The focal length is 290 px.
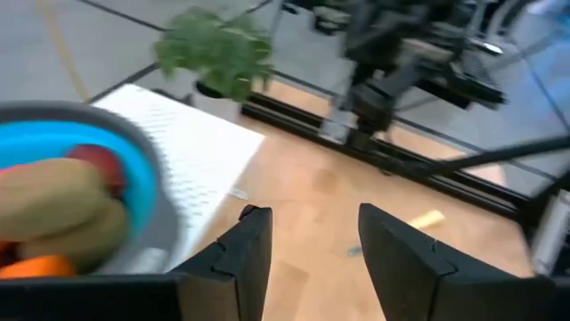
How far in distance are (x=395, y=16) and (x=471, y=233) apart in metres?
0.429

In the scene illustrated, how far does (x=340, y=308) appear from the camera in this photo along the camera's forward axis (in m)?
0.392

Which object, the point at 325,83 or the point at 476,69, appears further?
the point at 325,83

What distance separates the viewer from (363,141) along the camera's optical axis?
1.973 ft

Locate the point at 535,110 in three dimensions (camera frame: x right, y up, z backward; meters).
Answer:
(2.629, 0.564, -3.015)

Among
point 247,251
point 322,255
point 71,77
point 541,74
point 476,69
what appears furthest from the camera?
point 541,74

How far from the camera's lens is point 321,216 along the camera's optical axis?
19.49 inches

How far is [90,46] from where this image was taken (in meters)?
2.244

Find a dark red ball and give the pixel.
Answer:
[96, 160]

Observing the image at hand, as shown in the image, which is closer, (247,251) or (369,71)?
(247,251)

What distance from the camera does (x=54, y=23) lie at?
7.815ft

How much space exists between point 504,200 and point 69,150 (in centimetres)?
73.6

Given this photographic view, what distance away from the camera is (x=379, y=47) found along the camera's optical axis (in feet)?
1.091

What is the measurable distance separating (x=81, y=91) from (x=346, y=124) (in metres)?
1.960

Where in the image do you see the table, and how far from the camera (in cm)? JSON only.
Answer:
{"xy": [312, 241], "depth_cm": 45.7}

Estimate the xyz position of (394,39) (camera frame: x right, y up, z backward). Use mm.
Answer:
(122, 141, -328)

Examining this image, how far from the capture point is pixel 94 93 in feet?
6.185

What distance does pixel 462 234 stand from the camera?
529 millimetres

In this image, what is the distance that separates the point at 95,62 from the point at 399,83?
92.35 inches
